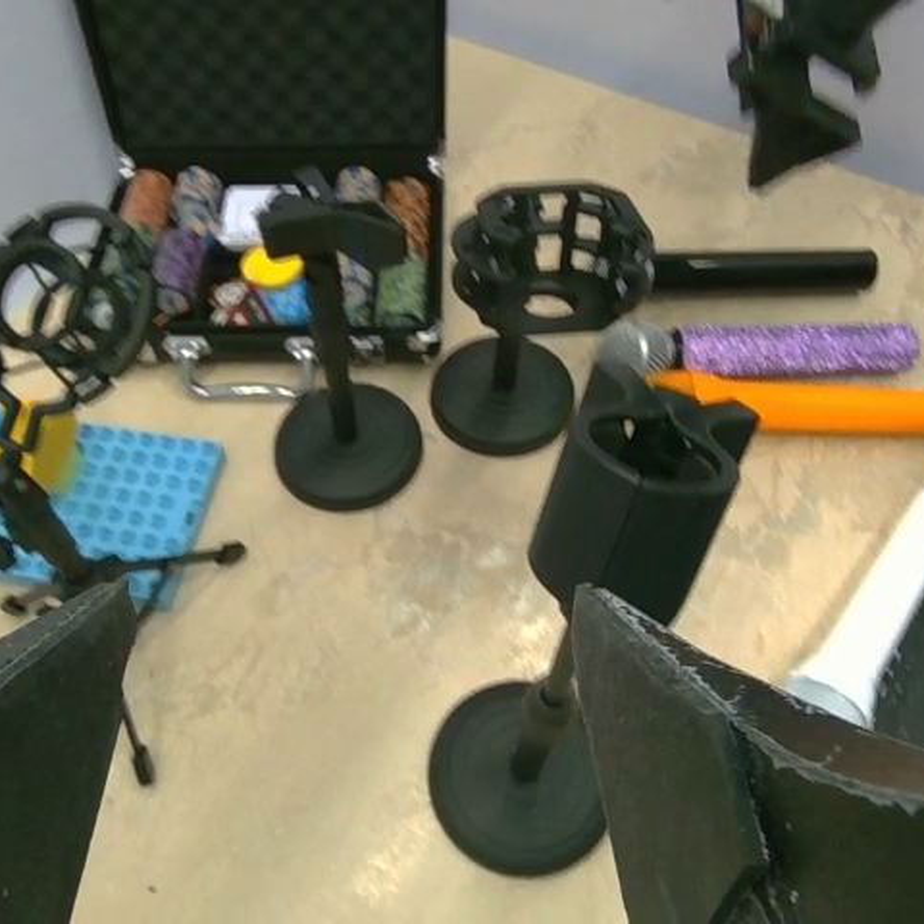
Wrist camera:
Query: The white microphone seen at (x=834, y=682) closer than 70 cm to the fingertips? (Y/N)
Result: Y.
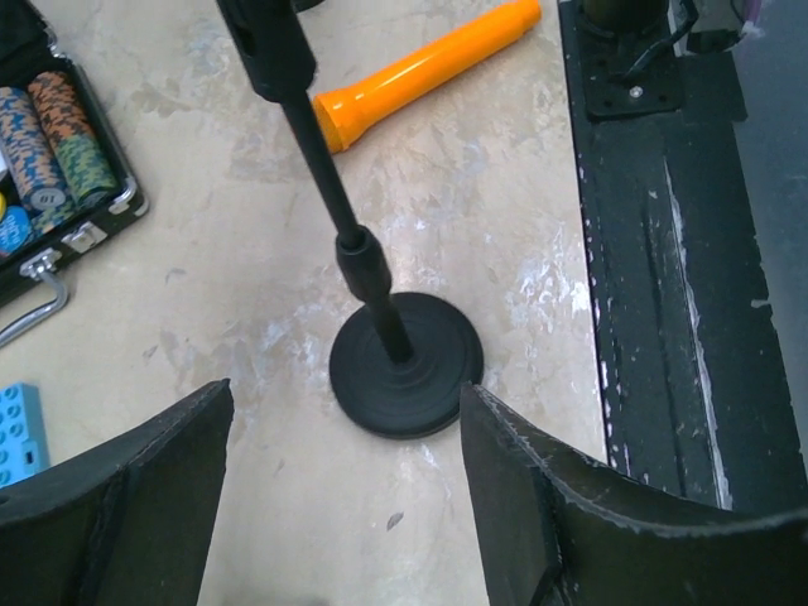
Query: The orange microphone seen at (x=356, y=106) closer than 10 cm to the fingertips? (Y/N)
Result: N.
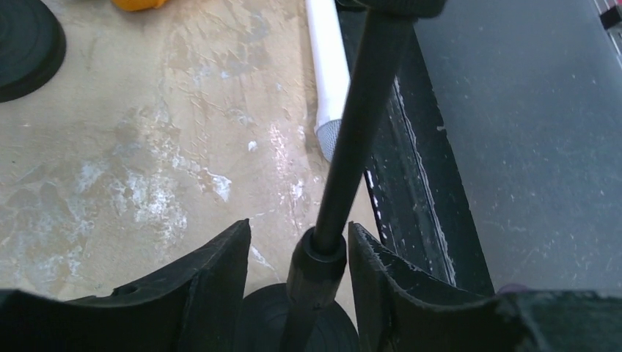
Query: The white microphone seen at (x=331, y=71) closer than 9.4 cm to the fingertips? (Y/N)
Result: N.
